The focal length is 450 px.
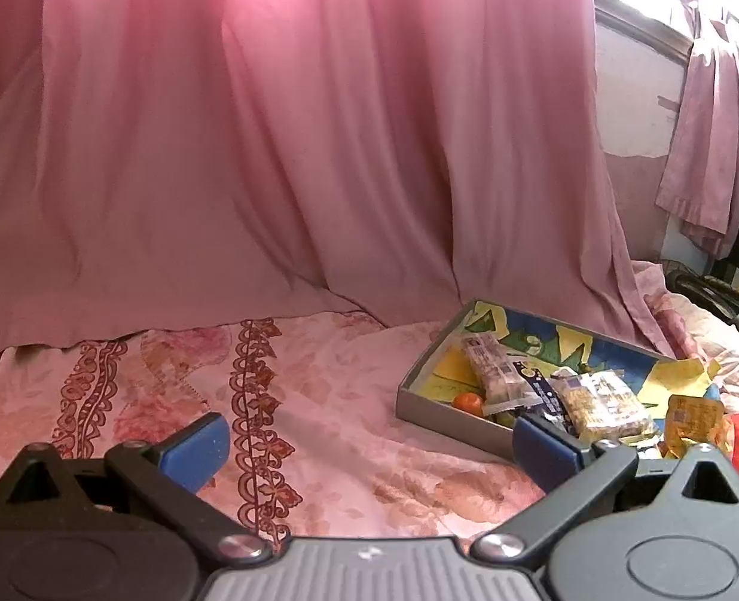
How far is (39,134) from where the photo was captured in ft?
1.261

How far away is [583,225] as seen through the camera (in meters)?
0.625

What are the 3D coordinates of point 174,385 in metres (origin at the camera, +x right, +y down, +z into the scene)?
(-0.187, 0.080, 0.391)

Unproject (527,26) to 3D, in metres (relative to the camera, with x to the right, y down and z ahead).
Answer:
(0.243, -0.427, 0.563)

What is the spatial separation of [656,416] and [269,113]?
0.591m

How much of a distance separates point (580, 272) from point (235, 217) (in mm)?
539

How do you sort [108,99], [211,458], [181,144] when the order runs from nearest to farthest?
[211,458], [108,99], [181,144]

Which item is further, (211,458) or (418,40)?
(418,40)

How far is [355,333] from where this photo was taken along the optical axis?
0.536m

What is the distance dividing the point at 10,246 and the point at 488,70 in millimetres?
693

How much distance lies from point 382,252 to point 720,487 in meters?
0.593

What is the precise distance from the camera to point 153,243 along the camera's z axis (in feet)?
1.792

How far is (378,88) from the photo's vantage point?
562mm

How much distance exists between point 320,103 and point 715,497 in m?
0.561

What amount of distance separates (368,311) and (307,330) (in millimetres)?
111

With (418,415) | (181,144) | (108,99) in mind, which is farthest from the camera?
(181,144)

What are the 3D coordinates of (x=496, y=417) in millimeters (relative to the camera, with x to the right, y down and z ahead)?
(119, 110, 396)

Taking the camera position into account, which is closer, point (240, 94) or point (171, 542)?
point (171, 542)

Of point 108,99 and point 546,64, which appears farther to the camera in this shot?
point 546,64

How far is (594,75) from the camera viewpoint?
51.5 centimetres

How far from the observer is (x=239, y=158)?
1.854ft

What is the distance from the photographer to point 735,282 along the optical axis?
2.584 feet

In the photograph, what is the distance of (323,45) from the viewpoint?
0.502 meters
